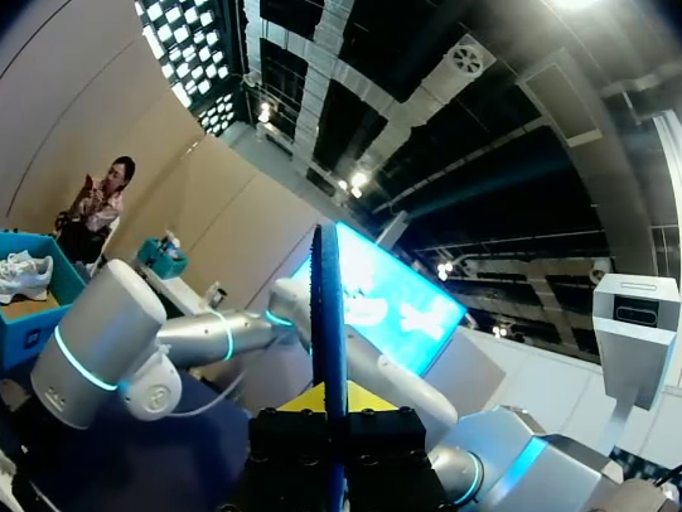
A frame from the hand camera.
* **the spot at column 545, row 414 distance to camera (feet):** 4.4
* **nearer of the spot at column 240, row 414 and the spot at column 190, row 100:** spot at column 240, row 414
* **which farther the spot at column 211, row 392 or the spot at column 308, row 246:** spot at column 308, row 246
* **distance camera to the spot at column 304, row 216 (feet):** 7.2
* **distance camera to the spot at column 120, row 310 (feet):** 0.6
